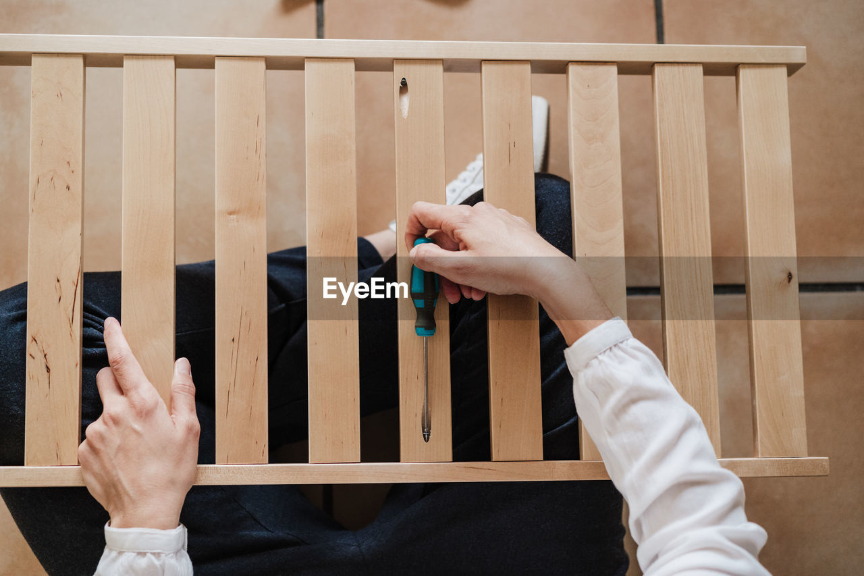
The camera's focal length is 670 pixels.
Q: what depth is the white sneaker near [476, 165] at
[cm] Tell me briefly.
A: 82.3cm from the camera.
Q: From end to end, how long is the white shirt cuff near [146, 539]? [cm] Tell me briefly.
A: Estimated 6.6cm.
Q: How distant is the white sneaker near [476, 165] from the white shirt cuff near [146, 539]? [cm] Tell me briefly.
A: roughly 53.2cm
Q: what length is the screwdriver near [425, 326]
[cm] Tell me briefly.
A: 17.1cm or so.
